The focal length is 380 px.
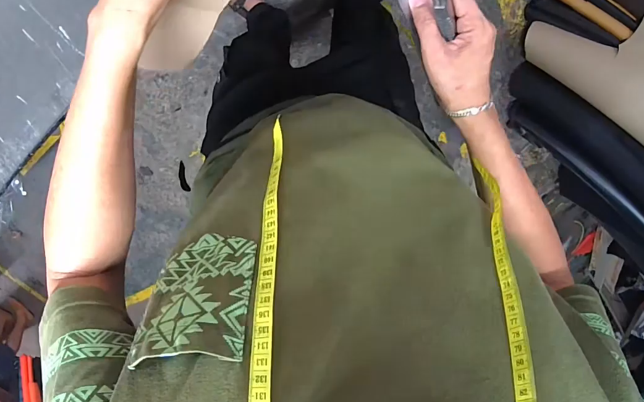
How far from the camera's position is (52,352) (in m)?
0.219

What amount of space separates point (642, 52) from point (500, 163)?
1275 millimetres

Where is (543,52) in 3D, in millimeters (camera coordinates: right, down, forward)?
(880, -552, 1223)

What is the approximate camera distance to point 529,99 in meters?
1.403

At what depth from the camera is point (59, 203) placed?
24.5 centimetres

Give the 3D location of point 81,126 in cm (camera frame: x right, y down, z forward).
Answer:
(-17.0, -4.9, 22.7)

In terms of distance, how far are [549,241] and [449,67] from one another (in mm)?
218

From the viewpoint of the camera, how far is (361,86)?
54.5 cm

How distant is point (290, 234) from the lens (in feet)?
0.866

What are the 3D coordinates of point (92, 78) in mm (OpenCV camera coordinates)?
(-157, -81, 216)

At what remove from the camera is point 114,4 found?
0.197 meters

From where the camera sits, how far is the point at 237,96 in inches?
21.31

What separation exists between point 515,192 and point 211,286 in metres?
0.300

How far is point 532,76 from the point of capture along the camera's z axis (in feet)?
4.462

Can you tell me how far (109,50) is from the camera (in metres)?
0.209

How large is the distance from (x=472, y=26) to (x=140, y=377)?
0.365 metres

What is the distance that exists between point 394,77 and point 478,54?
0.278 meters
